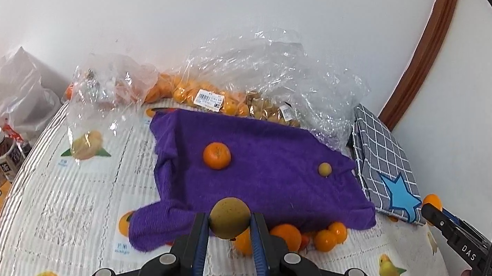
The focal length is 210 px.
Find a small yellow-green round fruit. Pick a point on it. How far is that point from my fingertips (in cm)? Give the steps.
Where the fingertips would meet: at (228, 220), depth ≈ 13.1 cm
Small yellow-green round fruit: at (228, 218), depth ≈ 11.9 cm
Forward = object depth - fingertip depth = 11.9 - 13.1 = -1.2 cm
Right of the fingertips ≈ 0.0 cm
Down from the fingertips ≈ -0.4 cm
Total distance = sqrt(forward^2 + right^2 + down^2) = sqrt((-1.2)^2 + 0.0^2 + (-0.4)^2) = 1.3 cm
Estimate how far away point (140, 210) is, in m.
0.215
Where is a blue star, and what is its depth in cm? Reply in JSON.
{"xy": [402, 199], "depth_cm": 37.2}
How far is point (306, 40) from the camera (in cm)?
44.8
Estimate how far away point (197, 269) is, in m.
0.076
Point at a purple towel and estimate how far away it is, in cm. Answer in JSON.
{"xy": [271, 173], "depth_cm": 35.0}
